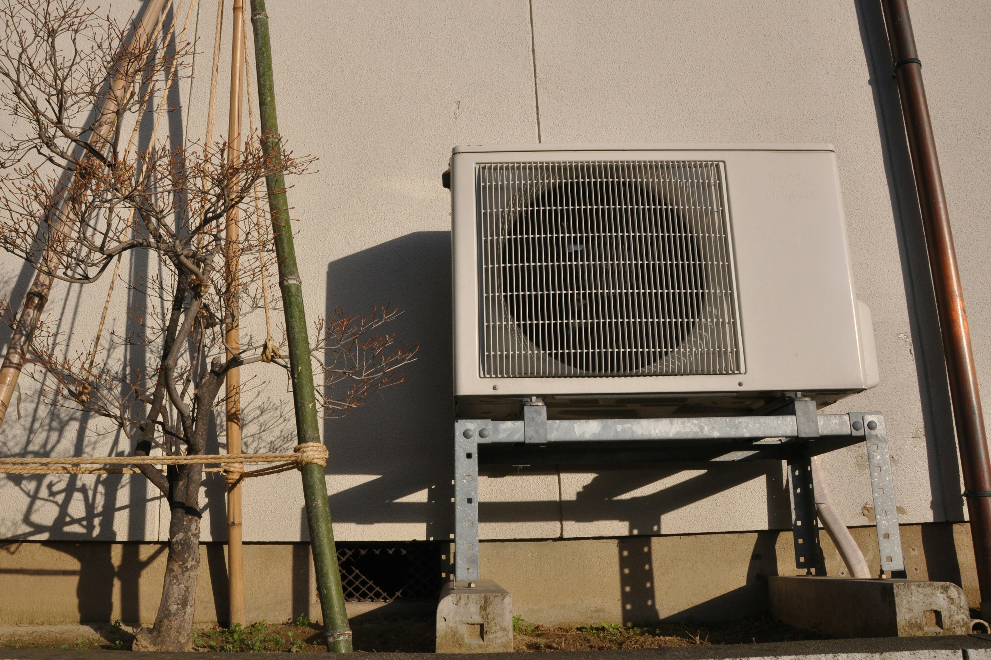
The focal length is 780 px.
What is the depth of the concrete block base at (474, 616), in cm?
196.6
